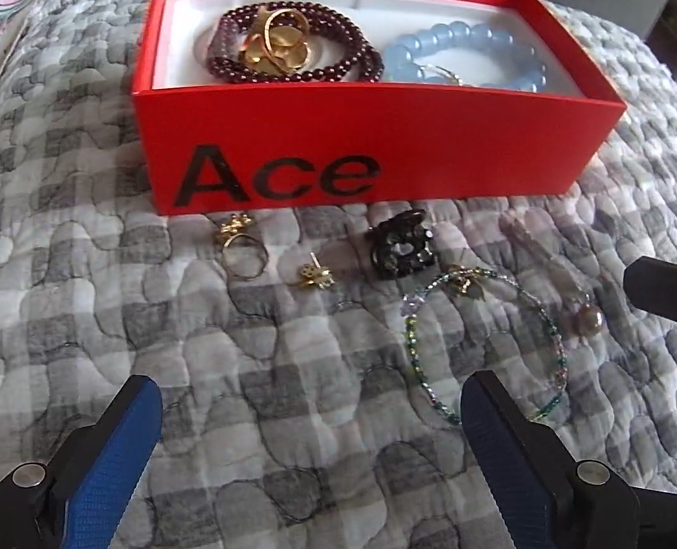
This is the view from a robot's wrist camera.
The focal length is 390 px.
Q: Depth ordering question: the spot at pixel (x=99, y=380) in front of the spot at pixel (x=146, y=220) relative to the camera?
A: Yes
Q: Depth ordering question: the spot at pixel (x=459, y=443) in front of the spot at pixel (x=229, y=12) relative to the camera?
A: Yes
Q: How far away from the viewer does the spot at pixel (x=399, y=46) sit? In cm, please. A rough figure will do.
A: 16 centimetres
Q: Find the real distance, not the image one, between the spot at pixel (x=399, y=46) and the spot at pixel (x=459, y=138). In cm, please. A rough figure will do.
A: 4 centimetres
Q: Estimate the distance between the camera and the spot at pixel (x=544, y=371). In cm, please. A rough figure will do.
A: 15 centimetres
